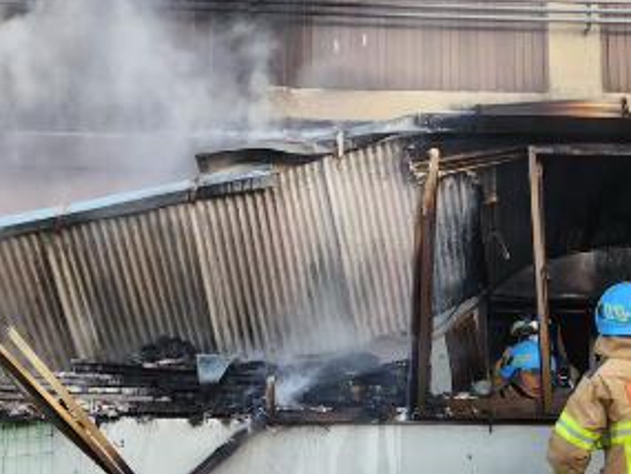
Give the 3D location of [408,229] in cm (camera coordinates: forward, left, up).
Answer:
(755, -65, 6)

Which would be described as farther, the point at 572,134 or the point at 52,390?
the point at 572,134

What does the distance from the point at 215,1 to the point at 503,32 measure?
244cm

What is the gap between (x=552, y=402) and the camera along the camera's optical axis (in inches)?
258

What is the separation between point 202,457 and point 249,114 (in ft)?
11.6

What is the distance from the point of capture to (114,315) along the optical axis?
7570 mm

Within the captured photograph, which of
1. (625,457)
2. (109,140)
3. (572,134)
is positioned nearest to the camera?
(625,457)

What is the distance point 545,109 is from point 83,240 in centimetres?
324

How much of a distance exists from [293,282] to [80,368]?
158cm

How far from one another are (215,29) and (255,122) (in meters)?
0.88

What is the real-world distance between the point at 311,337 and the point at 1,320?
2.18 meters

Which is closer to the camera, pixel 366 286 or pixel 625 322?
pixel 625 322

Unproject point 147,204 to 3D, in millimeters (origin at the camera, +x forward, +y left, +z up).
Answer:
(7264, 1146, 221)

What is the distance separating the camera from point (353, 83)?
353 inches

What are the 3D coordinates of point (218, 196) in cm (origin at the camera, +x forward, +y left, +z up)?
(731, 67, 28)

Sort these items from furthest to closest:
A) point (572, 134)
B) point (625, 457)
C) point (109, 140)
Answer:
point (109, 140)
point (572, 134)
point (625, 457)

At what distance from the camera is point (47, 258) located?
7.35 metres

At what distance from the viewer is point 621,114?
7055 mm

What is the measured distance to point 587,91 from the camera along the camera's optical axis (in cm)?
898

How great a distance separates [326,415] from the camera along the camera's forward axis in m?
6.34

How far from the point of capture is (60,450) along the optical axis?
6.21 meters

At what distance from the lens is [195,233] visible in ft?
24.2

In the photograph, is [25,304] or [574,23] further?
[574,23]
